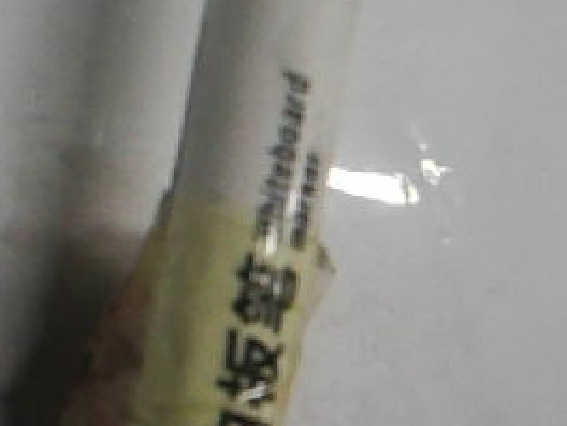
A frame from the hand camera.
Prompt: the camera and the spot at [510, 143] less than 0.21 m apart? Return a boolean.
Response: true

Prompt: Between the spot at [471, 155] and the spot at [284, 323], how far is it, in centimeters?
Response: My estimate is 8 cm.

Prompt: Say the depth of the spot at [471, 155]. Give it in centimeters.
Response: Its depth is about 16 cm.

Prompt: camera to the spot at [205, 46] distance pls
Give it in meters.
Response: Maybe 0.09 m.

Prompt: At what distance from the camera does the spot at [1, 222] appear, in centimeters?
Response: Depth: 12 cm.

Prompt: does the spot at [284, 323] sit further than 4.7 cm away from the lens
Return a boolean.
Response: true

